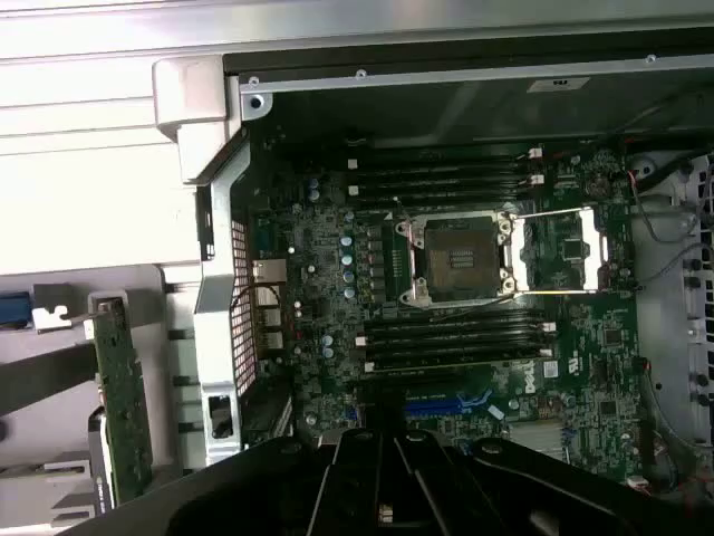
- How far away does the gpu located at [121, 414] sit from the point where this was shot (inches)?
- Its depth is about 11.9 in.
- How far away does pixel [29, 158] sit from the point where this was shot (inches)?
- Its depth is about 14.4 in.
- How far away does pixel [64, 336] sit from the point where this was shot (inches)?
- Its depth is about 14.3 in.
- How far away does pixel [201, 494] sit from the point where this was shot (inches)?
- Its depth is about 3.3 in.
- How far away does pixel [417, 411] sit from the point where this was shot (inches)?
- Its depth is about 13.8 in.
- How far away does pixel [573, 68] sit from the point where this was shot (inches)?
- Its depth is about 8.2 in.
